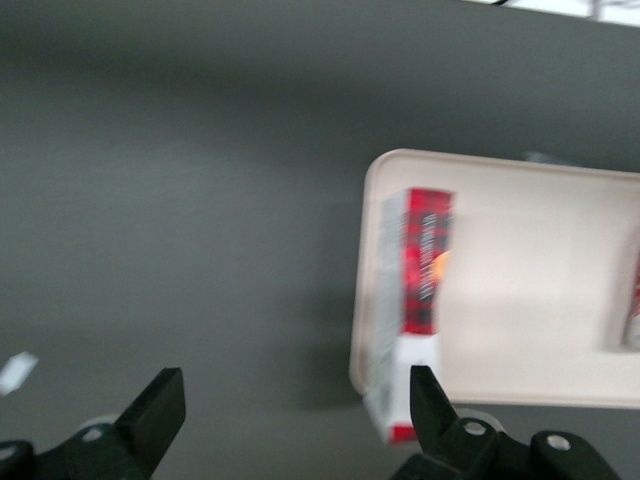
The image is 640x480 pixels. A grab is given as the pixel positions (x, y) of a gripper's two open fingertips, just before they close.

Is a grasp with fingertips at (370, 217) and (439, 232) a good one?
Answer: No

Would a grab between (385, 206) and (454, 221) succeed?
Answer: No

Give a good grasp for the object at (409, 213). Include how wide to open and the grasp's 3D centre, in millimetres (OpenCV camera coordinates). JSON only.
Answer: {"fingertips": [[369, 312], [447, 319]], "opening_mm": 72, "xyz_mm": [77, 63, 348]}

